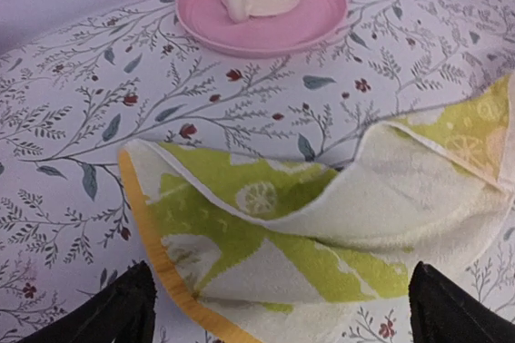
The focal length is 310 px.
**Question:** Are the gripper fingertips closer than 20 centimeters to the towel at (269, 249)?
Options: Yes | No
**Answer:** Yes

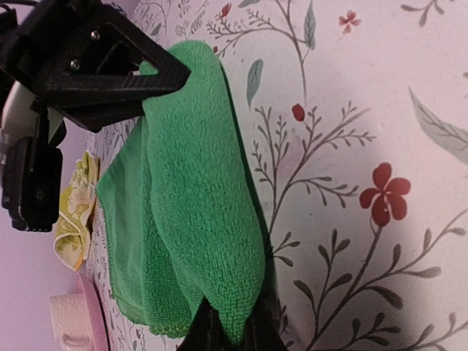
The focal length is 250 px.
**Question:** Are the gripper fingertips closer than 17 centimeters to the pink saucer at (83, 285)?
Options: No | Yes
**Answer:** No

